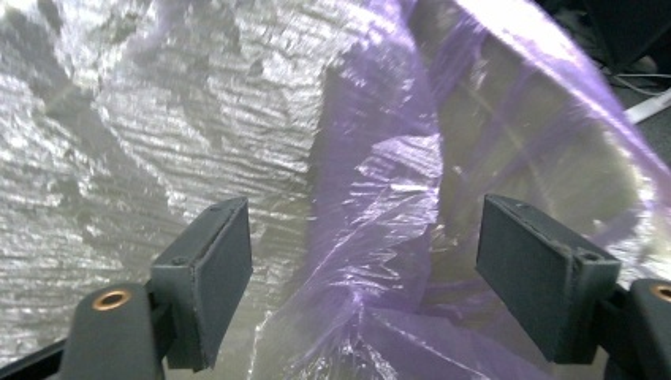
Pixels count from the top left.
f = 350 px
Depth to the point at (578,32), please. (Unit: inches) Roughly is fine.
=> 64in
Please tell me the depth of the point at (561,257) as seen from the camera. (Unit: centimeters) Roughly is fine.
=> 6cm
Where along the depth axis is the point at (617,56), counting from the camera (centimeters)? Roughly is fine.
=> 136cm
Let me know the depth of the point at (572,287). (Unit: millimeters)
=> 63mm
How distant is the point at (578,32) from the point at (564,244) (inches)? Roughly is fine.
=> 81in
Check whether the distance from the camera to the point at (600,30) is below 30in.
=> no
